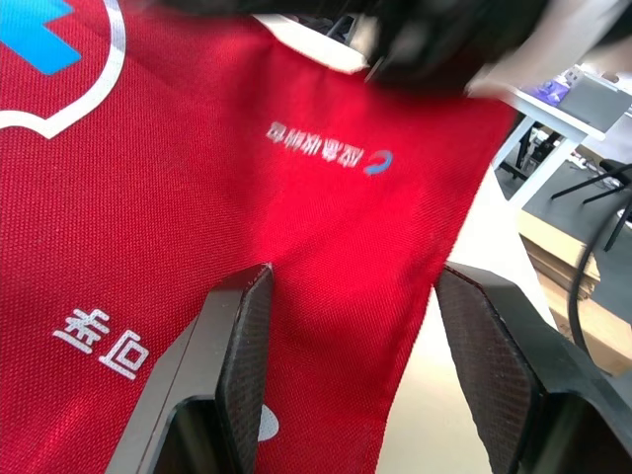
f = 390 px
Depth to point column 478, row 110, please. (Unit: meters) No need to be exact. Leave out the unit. 0.11
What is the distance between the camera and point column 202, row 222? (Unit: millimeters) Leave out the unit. 107
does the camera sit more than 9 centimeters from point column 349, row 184 Yes.
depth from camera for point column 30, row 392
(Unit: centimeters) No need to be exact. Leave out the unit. 8
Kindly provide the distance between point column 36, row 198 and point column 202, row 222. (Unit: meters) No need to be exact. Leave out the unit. 0.04
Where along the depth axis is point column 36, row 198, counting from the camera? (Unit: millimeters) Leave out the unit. 90
